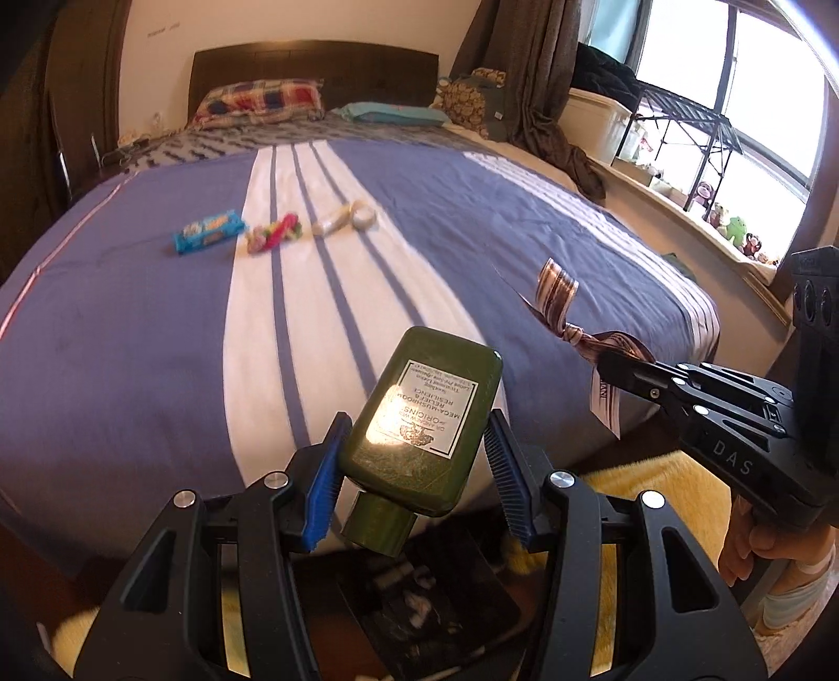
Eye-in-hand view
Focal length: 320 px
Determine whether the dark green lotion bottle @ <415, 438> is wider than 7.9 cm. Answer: no
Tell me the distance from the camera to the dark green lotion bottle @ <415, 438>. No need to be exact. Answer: Somewhere near 10 cm.
